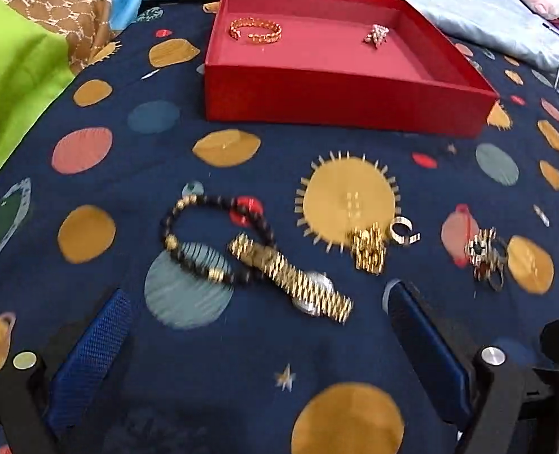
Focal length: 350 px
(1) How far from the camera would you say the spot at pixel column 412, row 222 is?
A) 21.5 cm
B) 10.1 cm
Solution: A) 21.5 cm
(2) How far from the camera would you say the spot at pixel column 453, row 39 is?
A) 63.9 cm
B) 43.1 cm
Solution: B) 43.1 cm
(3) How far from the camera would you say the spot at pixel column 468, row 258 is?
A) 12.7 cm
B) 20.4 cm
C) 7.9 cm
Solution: B) 20.4 cm
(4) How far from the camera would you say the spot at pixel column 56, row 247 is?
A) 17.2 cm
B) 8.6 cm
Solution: A) 17.2 cm
